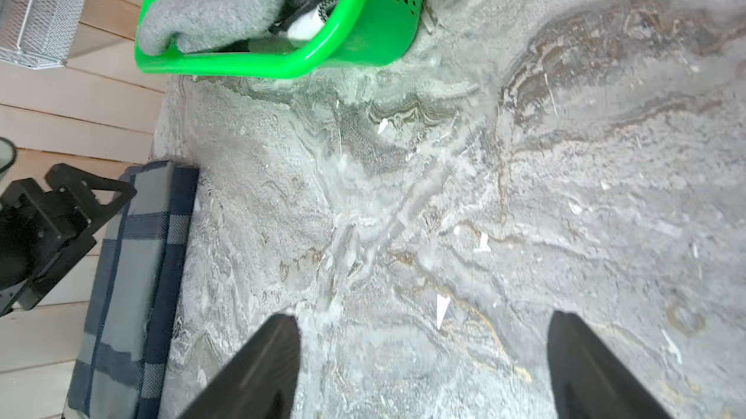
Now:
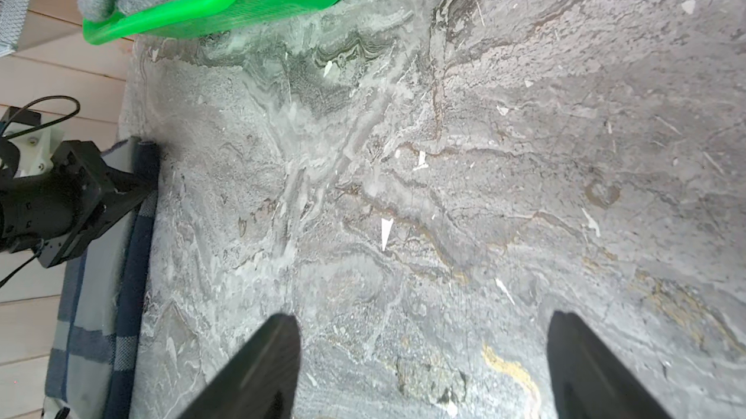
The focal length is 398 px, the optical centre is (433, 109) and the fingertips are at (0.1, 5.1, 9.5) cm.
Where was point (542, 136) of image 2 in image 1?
[619, 245]
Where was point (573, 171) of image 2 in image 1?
[652, 288]
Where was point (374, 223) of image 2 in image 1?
[429, 297]
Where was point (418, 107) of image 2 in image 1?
[481, 186]
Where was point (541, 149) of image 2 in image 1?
[618, 258]
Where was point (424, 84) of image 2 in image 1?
[488, 164]
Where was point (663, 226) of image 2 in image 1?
out of view
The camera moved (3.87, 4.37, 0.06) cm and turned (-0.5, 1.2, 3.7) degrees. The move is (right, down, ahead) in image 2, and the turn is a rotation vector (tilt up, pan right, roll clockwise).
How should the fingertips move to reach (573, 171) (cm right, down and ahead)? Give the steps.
In image 1: (652, 288)
Lens distortion: small, but non-square pixels can throw off triangulation
Depth ≈ 19.4 cm
Right of the camera ≈ 6.8 cm
Down from the camera ≈ 2.8 cm
Offset = (right, down, depth) - fingertips = (6.8, 2.8, 19.4) - (0.1, 5.1, 9.5) = (6.7, -2.3, 9.9) cm
Would the fingertips close on that exact spot? no
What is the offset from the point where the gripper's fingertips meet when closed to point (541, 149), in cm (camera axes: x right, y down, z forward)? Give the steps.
In image 1: (618, 258)
Lens distortion: small, but non-square pixels can throw off triangulation
Depth ≈ 20.5 cm
Right of the camera ≈ 5.6 cm
Down from the camera ≈ 1.9 cm
Offset = (right, down, depth) - fingertips = (5.6, 1.9, 20.5) - (0.1, 5.1, 9.5) = (5.5, -3.2, 11.0) cm
Would the fingertips close on that exact spot? no
